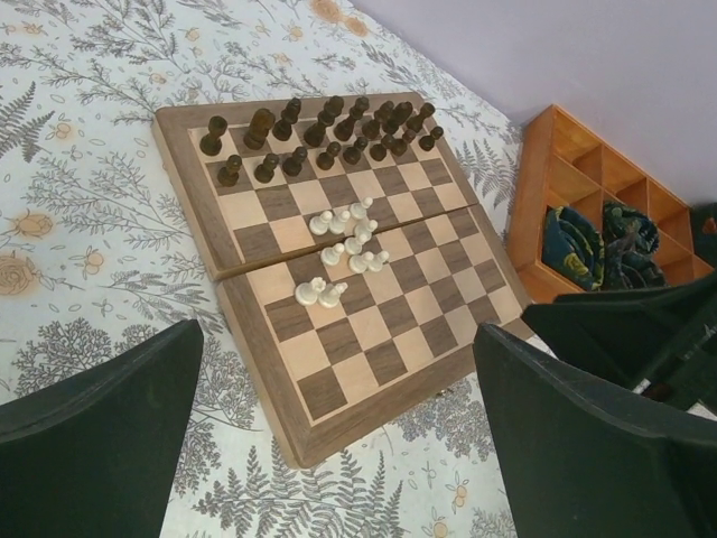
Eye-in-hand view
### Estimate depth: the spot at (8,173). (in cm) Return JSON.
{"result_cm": 32.7}

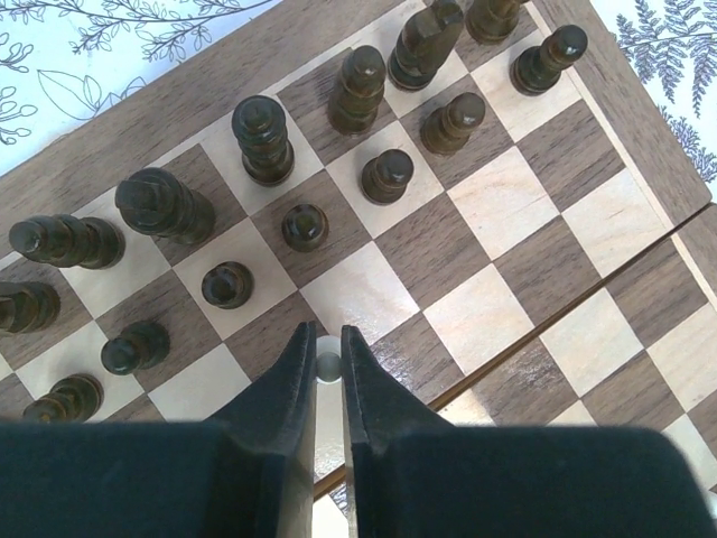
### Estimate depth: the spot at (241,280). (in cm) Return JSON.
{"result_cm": 14.1}

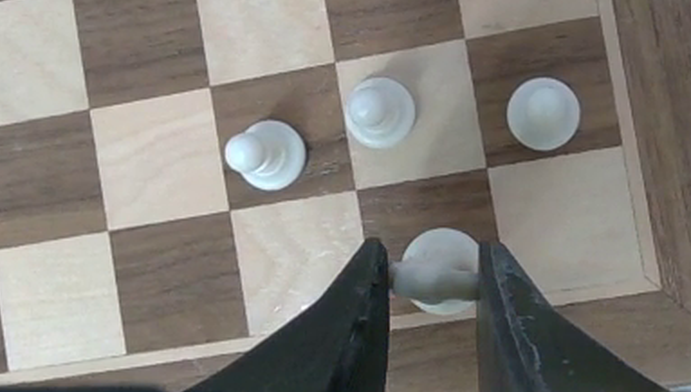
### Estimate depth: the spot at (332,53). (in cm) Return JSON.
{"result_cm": 18.2}

